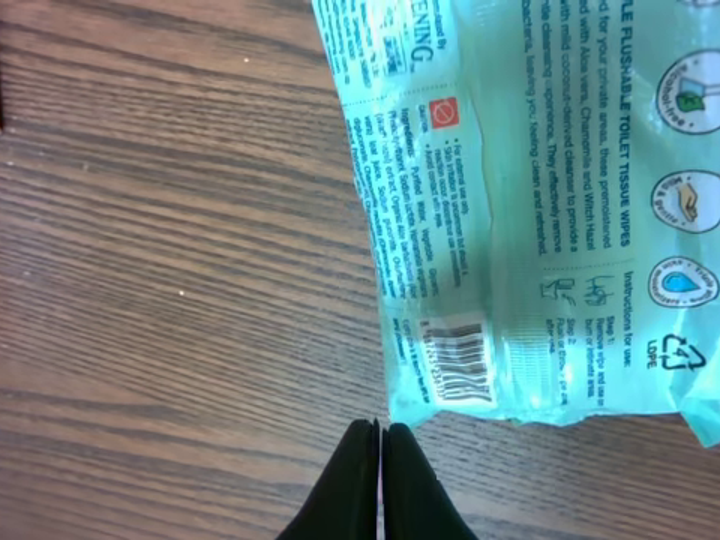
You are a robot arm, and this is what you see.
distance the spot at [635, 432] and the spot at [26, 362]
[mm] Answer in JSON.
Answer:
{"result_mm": 205}
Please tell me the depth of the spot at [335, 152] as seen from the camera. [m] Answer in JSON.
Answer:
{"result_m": 0.122}
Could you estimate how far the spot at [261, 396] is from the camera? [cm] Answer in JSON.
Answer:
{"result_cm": 15.8}
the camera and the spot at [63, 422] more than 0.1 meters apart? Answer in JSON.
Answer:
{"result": true}
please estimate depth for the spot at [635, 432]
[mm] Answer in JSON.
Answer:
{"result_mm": 125}
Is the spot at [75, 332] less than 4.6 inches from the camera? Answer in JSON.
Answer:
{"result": false}
